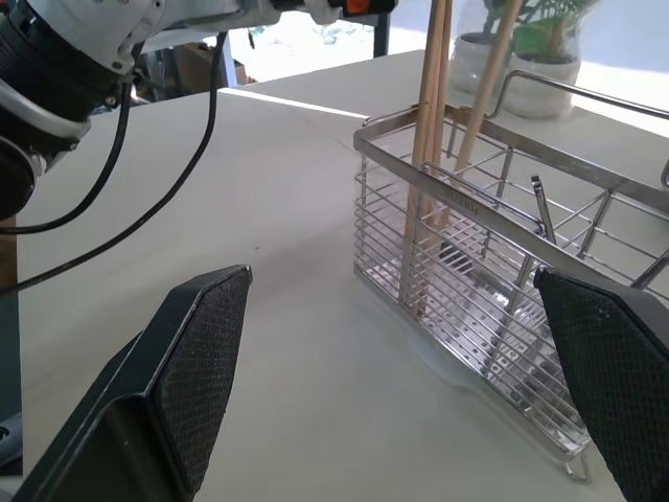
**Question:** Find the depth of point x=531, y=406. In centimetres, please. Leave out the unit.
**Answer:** 26.3

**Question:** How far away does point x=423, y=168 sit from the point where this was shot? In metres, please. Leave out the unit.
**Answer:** 0.231

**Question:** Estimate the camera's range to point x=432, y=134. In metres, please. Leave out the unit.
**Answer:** 0.294

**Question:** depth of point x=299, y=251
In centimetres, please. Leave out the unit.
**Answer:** 39.0

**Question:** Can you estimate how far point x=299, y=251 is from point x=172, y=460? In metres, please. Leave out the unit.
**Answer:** 0.329

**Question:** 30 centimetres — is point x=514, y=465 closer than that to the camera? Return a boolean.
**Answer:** True

